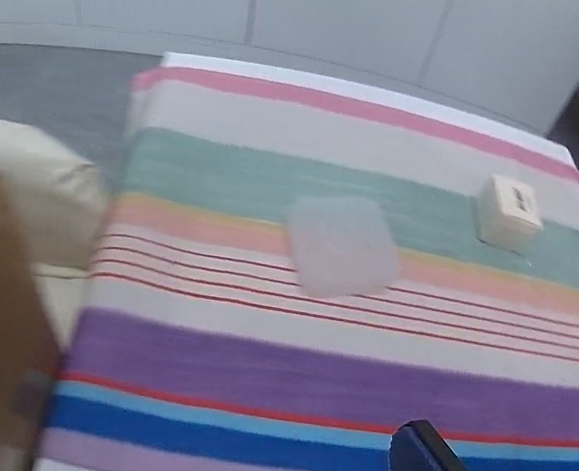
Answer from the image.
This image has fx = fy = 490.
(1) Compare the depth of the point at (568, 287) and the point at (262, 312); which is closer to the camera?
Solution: point at (262, 312)
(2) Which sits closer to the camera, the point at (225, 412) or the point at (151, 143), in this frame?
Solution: point at (225, 412)
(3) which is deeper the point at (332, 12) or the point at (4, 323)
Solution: point at (332, 12)
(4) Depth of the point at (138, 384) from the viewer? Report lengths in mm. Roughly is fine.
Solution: 308
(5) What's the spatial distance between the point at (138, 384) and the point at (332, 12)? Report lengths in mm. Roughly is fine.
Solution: 1095
